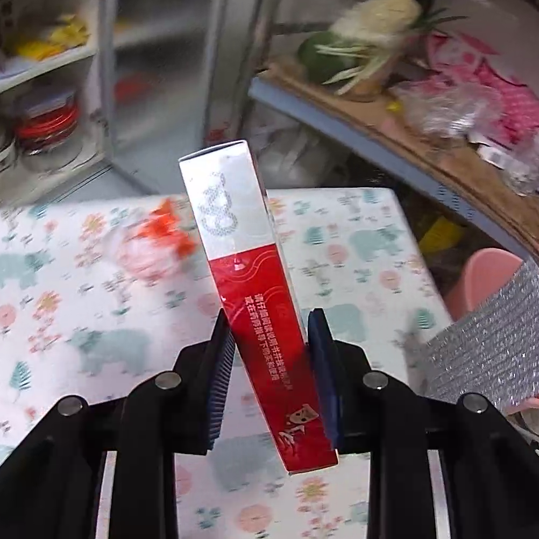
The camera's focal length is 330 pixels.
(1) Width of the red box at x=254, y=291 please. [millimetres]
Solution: I'd put it at 23 mm.
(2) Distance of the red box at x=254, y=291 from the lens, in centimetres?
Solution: The depth is 10.9 cm.
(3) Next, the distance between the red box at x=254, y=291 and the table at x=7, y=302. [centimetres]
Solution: Around 23.5 cm.
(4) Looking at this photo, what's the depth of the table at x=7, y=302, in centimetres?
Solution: It's about 20.3 cm away.
